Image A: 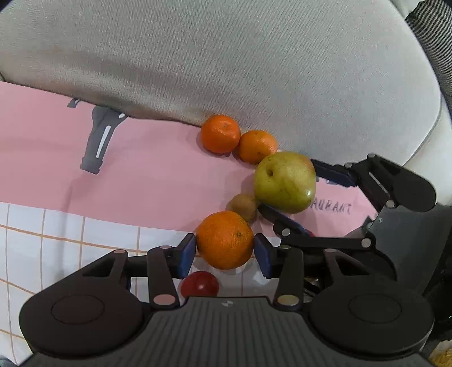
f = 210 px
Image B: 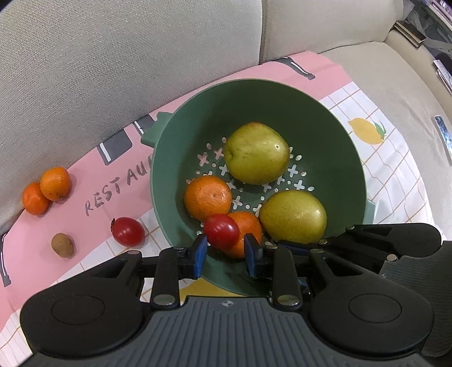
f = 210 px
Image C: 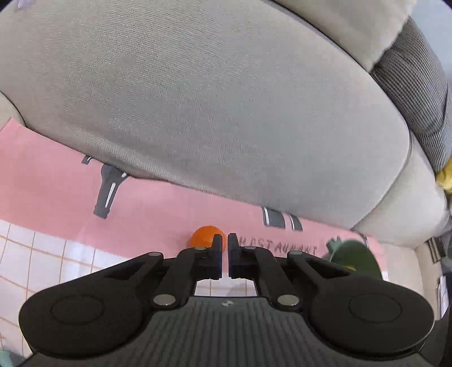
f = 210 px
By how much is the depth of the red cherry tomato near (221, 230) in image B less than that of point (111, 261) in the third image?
4.2 cm
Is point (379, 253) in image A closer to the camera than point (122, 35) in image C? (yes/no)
Yes
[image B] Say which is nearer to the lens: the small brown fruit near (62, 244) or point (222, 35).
The small brown fruit near (62, 244)
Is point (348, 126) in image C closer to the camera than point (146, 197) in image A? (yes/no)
No
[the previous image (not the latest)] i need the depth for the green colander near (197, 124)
19.8 cm
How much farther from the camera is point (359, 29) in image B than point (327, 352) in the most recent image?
34.2 cm
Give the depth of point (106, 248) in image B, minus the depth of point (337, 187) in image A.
-10.3 cm
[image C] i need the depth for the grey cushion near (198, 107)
23.5 cm
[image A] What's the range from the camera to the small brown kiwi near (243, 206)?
18.8 cm
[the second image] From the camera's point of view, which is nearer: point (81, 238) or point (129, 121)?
Point (81, 238)
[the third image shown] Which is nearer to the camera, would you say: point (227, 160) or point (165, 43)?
Point (165, 43)
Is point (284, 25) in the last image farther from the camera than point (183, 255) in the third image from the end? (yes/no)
Yes
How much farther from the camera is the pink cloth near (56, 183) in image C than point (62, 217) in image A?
7.7 cm
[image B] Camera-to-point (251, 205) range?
23.0 cm
